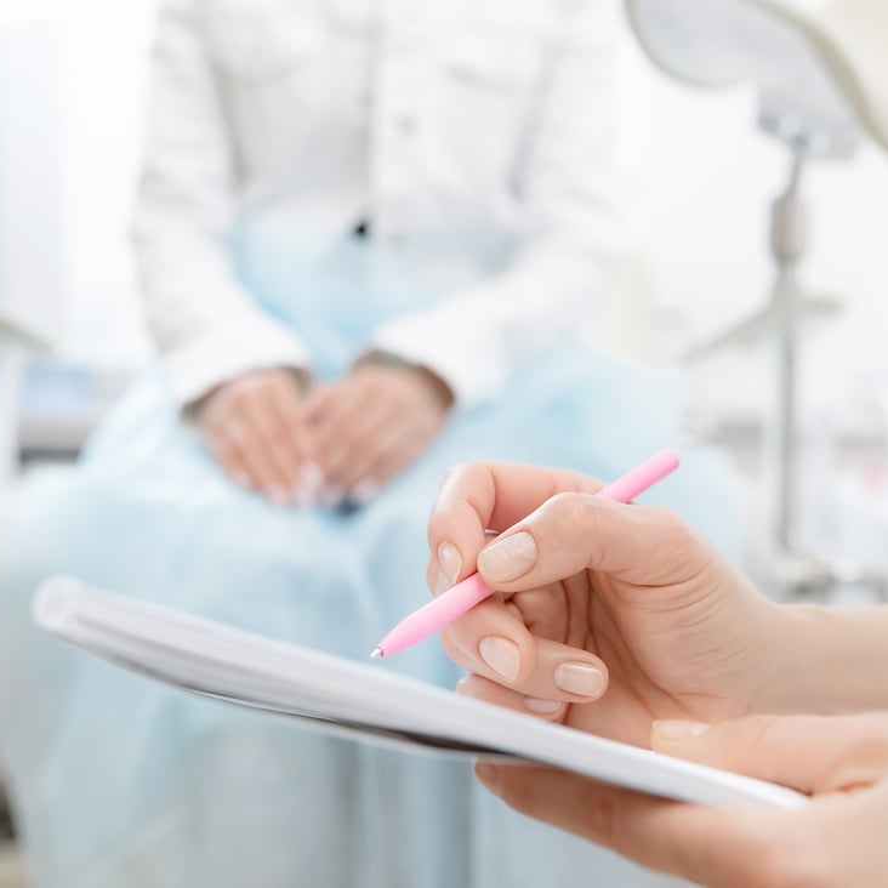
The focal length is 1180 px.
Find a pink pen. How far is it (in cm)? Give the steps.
Location: (482, 592)
Edges: (371, 655), (678, 456)
Apparent size = sqrt((678 - 371)**2 + (655 - 456)**2) = 366 px
Real size ~ 13.0 cm
Distance from the camera = focal length * real size / apparent size = 1180 * 13.0 / 366 = 41.9 cm
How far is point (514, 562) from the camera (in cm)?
40.7
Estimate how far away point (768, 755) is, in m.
0.402
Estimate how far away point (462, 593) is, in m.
0.417
